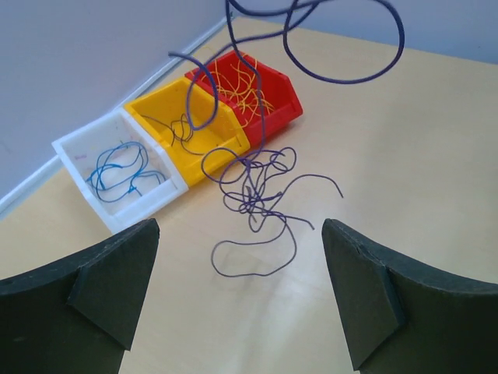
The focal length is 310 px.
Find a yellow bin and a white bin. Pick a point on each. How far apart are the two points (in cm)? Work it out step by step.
Yellow bin: pixel (158, 111), depth ≈ 53.4 cm
White bin: pixel (80, 148), depth ≈ 48.0 cm
Gap across the image ≈ 13.0 cm
Depth gap = 53.4 - 48.0 = 5.4 cm
Distance = √(gap across the image² + depth gap²) = √(13.0² + 5.4²) = 14.1 cm
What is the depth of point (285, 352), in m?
0.334
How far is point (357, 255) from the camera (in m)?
0.102
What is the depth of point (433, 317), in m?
0.060
